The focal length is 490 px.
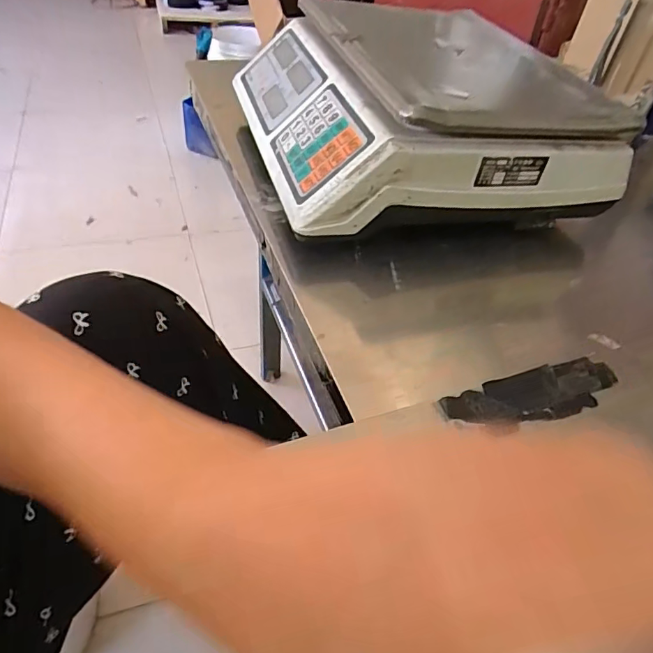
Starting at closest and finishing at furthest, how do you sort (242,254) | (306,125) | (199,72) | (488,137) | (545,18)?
(488,137) → (306,125) → (199,72) → (545,18) → (242,254)

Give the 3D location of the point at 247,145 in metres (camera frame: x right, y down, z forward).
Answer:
(-0.093, -0.214, 0.593)

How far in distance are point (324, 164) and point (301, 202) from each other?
3.7cm

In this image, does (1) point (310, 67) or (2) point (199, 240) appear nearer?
(1) point (310, 67)

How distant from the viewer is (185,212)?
1927mm

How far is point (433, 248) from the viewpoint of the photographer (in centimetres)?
46.7

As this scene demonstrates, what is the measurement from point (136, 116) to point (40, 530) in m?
2.487

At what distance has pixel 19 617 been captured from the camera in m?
0.337

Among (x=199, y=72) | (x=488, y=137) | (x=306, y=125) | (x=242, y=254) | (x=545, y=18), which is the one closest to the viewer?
(x=488, y=137)

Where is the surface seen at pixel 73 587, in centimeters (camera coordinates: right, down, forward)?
(-19.1, 19.7, 36.8)

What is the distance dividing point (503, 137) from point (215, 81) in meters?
0.579

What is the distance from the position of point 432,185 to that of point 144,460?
338 millimetres

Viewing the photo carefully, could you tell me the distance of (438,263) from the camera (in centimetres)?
47.3

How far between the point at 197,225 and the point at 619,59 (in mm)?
1482

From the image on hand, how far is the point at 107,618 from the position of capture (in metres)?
0.873

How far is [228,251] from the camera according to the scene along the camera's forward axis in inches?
64.69

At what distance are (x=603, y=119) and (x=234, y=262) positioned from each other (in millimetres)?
1319

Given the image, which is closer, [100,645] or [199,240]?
[100,645]

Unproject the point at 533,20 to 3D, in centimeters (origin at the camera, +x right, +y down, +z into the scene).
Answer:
(39.8, -58.8, 97.1)

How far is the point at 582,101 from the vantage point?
43.2cm

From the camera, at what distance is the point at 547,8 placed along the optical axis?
3.116ft

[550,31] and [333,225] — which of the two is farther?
[550,31]

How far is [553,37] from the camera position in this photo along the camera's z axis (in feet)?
3.172
